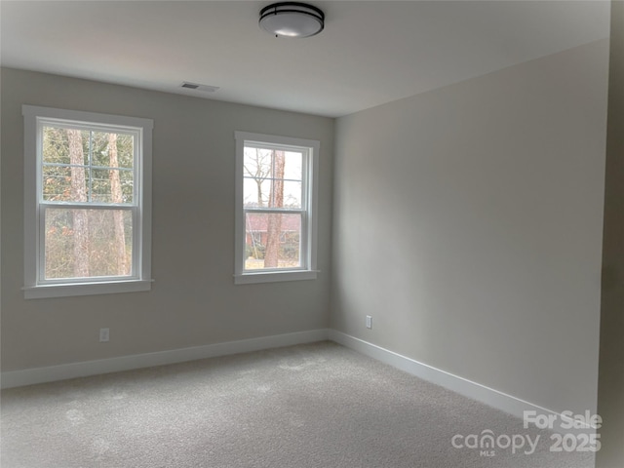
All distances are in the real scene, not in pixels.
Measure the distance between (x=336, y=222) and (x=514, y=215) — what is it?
2260mm

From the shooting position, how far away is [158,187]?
425cm

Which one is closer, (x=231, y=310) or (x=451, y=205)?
(x=451, y=205)

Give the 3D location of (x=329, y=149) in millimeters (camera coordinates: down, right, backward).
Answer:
(-973, 197, -5270)

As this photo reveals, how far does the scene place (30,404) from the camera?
336 centimetres

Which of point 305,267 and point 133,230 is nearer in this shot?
point 133,230

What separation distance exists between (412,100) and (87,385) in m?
3.74

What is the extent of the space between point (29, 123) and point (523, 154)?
381 centimetres

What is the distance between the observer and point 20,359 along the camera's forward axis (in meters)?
3.70

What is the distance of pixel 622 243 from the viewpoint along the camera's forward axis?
853mm

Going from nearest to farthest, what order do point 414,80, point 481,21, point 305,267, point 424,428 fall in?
point 481,21 < point 424,428 < point 414,80 < point 305,267

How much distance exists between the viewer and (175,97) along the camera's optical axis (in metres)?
4.29

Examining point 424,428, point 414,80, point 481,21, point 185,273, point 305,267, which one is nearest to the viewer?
point 481,21

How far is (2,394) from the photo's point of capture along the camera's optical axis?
138 inches

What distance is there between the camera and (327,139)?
5.25 m

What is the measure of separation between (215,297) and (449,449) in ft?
8.69

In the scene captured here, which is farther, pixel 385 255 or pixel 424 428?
pixel 385 255

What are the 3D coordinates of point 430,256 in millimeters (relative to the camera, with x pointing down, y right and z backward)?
(203, 1052, -4055)

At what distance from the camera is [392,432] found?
9.95 feet

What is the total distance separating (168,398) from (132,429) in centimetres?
52

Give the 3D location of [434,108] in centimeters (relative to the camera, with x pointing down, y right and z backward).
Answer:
(-109, 107, -399)

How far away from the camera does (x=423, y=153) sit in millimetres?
4117

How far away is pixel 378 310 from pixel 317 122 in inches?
86.5
